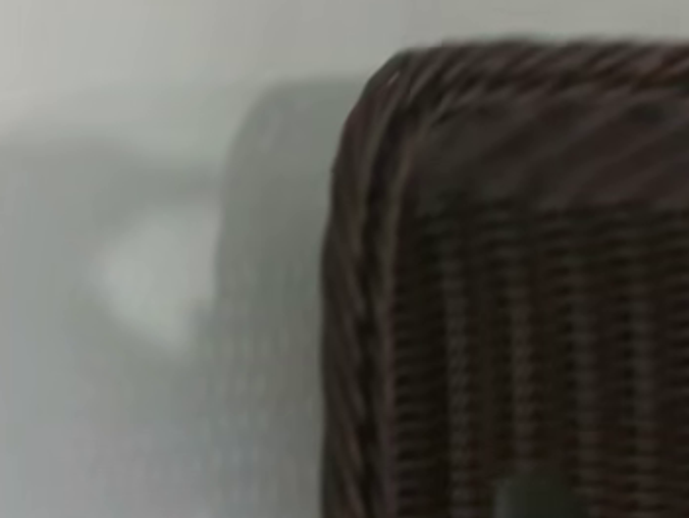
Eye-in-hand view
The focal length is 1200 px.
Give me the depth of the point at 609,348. Around 392 mm.
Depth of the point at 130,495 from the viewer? Around 363 mm.
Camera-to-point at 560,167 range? Around 356 mm.
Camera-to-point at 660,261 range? Around 397 mm.
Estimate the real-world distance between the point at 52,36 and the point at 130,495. Around 140 mm.
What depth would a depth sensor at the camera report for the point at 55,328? Around 359 mm.
